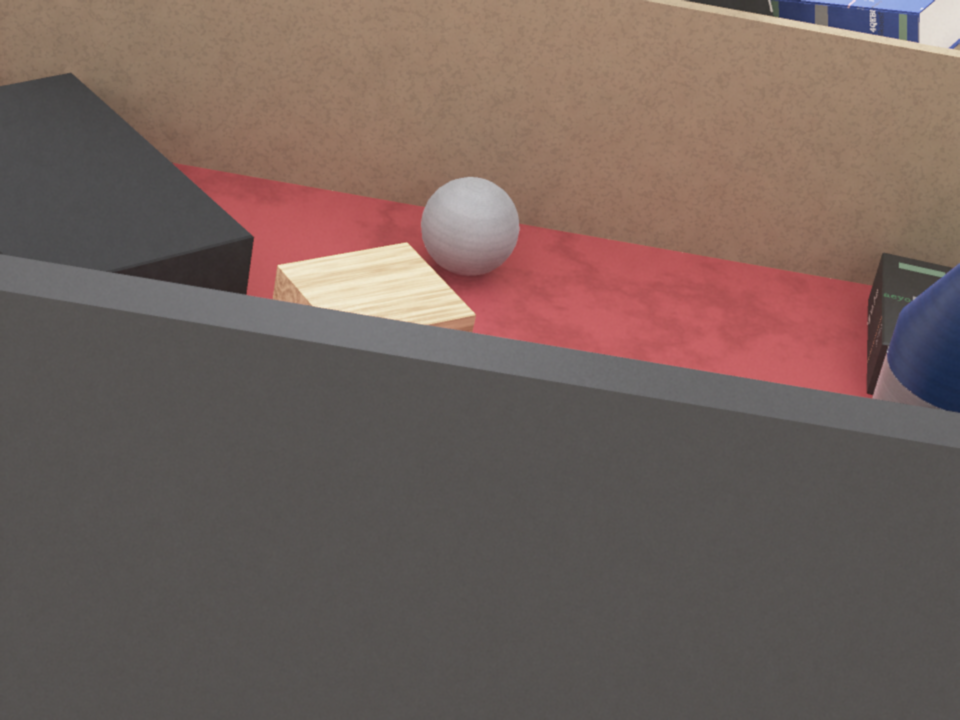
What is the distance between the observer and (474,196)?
103.4 centimetres

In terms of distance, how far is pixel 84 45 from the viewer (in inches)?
41.96

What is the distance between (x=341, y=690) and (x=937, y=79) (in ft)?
1.341

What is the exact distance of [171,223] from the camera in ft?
3.210

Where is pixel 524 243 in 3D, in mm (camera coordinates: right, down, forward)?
(20, -53, 1089)

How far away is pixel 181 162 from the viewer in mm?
1096

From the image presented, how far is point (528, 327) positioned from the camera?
40.66 inches

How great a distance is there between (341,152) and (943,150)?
268mm

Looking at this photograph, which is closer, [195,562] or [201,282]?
[195,562]

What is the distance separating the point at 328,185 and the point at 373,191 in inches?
0.81

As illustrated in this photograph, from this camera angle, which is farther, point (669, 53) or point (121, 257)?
point (669, 53)

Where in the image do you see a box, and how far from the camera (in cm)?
(106,194), 98.8 cm

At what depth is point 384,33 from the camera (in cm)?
105.4

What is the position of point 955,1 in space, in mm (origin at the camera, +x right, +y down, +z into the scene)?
(231, -174, 1175)

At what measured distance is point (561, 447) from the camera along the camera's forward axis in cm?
76.4

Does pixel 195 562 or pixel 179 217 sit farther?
pixel 179 217

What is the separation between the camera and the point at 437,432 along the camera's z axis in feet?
2.502

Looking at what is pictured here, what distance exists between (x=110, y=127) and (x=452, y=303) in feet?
0.618
